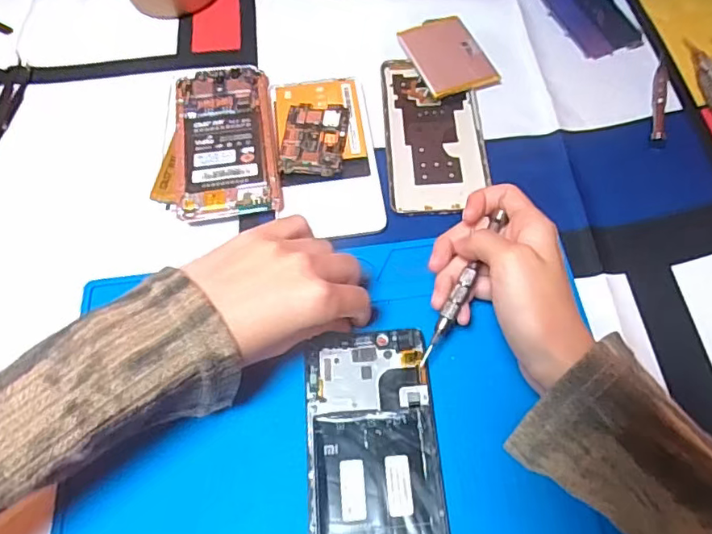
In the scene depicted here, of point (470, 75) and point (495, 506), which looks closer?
point (495, 506)

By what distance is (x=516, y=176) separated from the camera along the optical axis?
15.99 inches

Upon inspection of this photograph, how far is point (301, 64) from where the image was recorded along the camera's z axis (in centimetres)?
46.6

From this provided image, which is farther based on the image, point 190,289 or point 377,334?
point 377,334

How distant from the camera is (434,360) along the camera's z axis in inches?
13.33

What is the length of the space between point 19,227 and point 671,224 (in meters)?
0.559

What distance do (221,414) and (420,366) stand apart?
0.120m

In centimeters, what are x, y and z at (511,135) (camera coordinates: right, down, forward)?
(12.2, -10.3, 42.3)

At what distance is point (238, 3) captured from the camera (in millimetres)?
510

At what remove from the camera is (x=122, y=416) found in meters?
0.244

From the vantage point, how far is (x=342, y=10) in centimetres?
49.4

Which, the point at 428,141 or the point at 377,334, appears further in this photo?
the point at 428,141

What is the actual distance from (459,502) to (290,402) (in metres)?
0.110

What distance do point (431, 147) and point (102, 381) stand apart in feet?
0.927

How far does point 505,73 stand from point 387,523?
0.350 metres

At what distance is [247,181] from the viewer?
0.395 metres

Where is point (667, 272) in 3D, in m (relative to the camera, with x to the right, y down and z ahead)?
(0.209, 0.003, 0.359)

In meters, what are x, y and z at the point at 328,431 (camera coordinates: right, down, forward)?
(-0.015, 0.095, 0.315)

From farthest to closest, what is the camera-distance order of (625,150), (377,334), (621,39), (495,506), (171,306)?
(621,39) > (625,150) > (377,334) > (495,506) > (171,306)

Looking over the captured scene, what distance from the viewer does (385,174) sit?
405 millimetres

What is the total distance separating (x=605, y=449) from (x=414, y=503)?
0.103 m

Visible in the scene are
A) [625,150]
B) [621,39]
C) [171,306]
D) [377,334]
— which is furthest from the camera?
[621,39]

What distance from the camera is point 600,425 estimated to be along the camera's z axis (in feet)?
0.848
